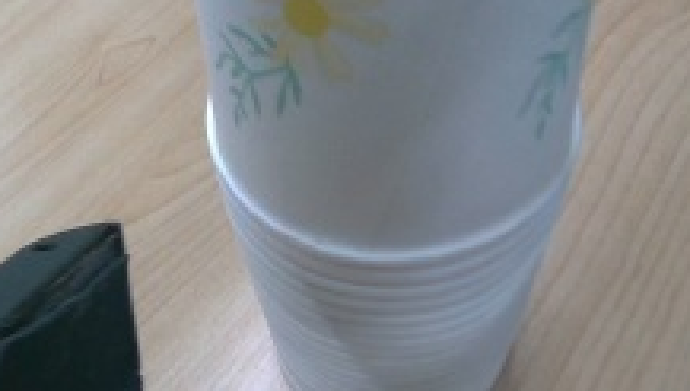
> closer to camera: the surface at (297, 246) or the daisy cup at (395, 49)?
The daisy cup at (395, 49)
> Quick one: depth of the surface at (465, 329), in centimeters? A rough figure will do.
14 centimeters
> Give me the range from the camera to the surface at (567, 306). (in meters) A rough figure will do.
0.21 meters
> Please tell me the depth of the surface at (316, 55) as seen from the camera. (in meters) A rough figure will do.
0.09 meters
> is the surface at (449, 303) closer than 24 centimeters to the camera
Yes
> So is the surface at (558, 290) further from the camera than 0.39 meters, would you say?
No
